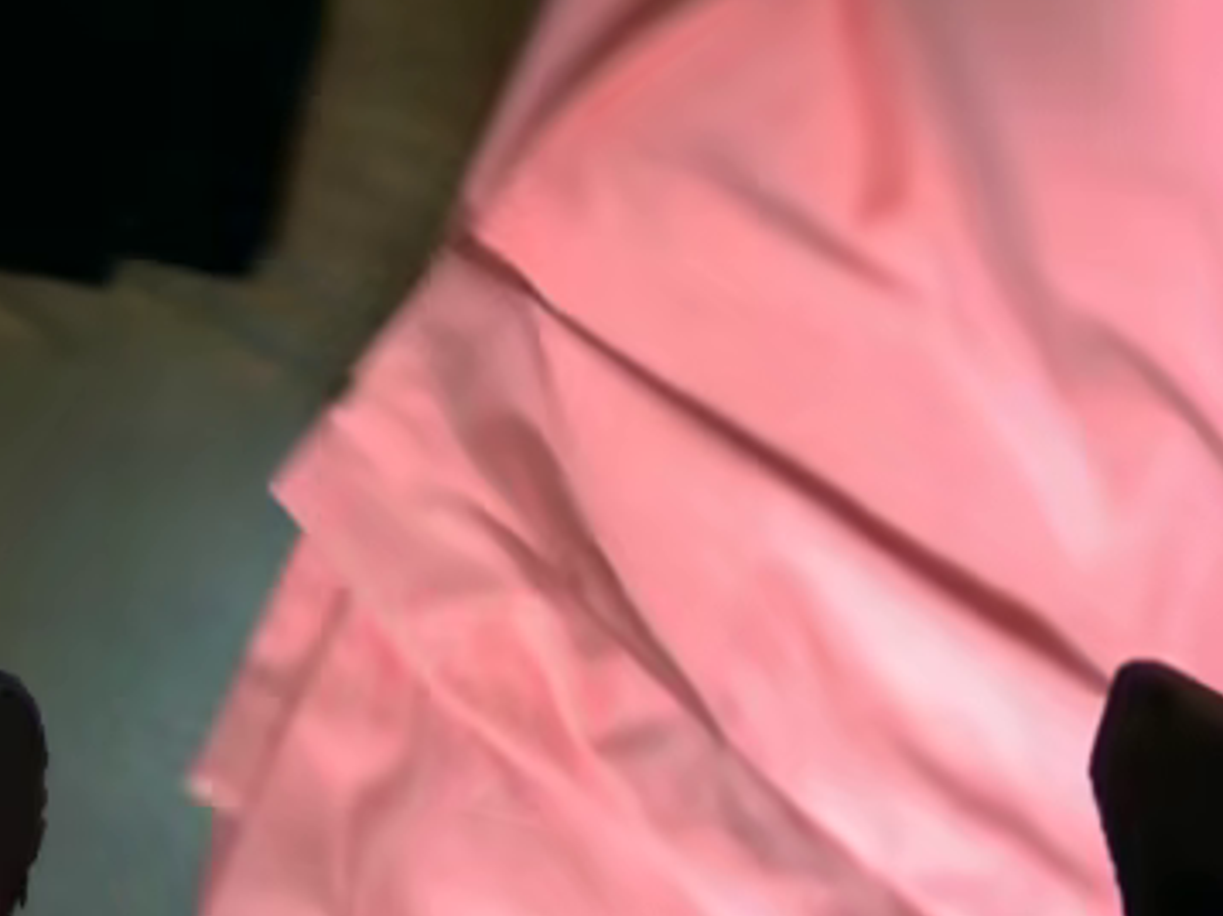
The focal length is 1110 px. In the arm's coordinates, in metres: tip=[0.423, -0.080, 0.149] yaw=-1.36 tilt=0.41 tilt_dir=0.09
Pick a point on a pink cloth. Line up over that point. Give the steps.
Pink cloth: pixel (1012, 329)
Spot straight below the gripper: (510, 457)
Gap right in the image: about 0.114 m
Gap up in the image: about 0.027 m
Image right, in the arm's axes = (cos(yaw), sin(yaw)) = (cos(-1.36), sin(-1.36)) = (0.209, -0.978)
Image up, in the arm's axes = (-sin(yaw), cos(yaw)) = (0.978, 0.209)
Move = gap right * image right + gap up * image up = 0.114 * (0.209, -0.978) + 0.027 * (0.978, 0.209) = (0.050, -0.106) m
Goal = tip + move = (0.423, -0.080) + (0.050, -0.106) = (0.473, -0.186) m
Length of the move = sqrt(0.050^2 + (-0.106)^2) = 0.117 m
Lined up to begin with (within 0.02 m)? 0.117 >= 0.02, so no
